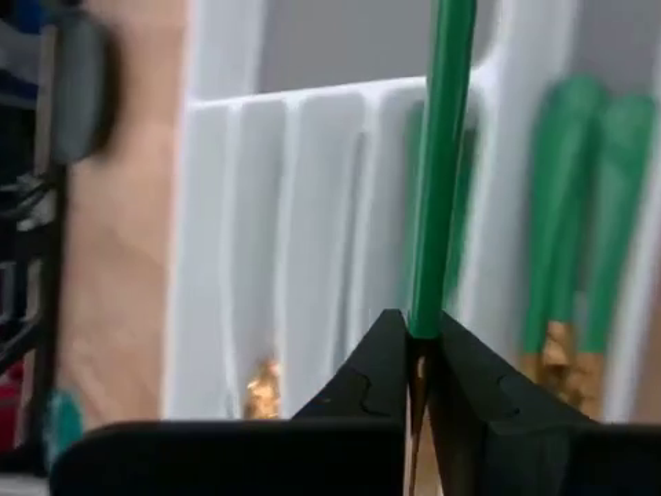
1. How far does the white tray @ (211,276) lie from the point of view of this shot?
Options: 9.7 inches | 14.2 inches
14.2 inches
2. What distance is there between the white tray @ (211,276) and the point at (329,94)?
Options: 7.3 inches | 4.6 inches
7.3 inches
3. Need depth of the point at (329,94) from the camera.
Options: 9.3 inches | 13.1 inches
9.3 inches
4. What's the spatial distance between the point at (219,295) and the point at (536,72)?
Options: 5.0 inches | 1.1 inches | 2.3 inches | 11.0 inches
11.0 inches
5. What's the length of the vector from the point at (581,397) to the point at (221,80)?
Options: 12.0 inches | 3.7 inches | 6.6 inches | 2.0 inches
12.0 inches
6. Please report the distance between the lens and the point at (219,295).
Options: 14.4 inches | 9.6 inches
14.4 inches
7. Please determine how far apart the point at (170,62) and the point at (354,385) are.
Options: 9.3 inches | 2.3 inches | 18.8 inches | 4.6 inches
18.8 inches
